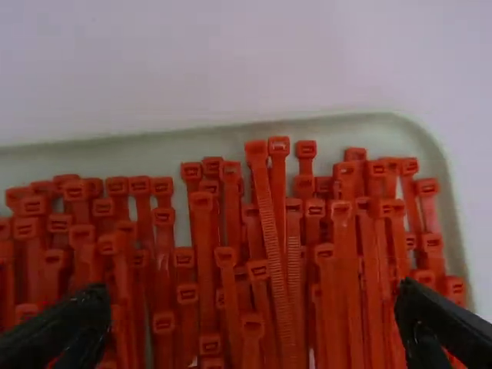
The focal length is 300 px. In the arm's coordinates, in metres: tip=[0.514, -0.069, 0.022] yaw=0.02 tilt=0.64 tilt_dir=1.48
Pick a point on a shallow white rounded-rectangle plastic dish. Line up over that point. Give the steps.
Shallow white rounded-rectangle plastic dish: at (387, 134)
Going straight down, the gripper lands at: (248, 284)
Error right in the picture ~ 0.069 m
Error up in the picture ~ 0.069 m
Picture right, in the arm's axes = (cos(yaw), sin(yaw)) = (cos(0.02), sin(0.02)) = (1.000, 0.020)
Picture up, in the arm's axes = (-sin(yaw), cos(yaw)) = (-0.020, 1.000)
Move = error right * picture right + error up * picture up = 0.069 * (1.000, 0.020) + 0.069 * (-0.020, 1.000) = (0.068, 0.070) m
Target = tip + move = (0.514, -0.069) + (0.068, 0.070) = (0.582, 0.001) m
Distance to move = sqrt(0.068**2 + 0.070**2) = 0.098 m
Lined up to begin with (within 0.02 m)? 0.098 >= 0.02, so no
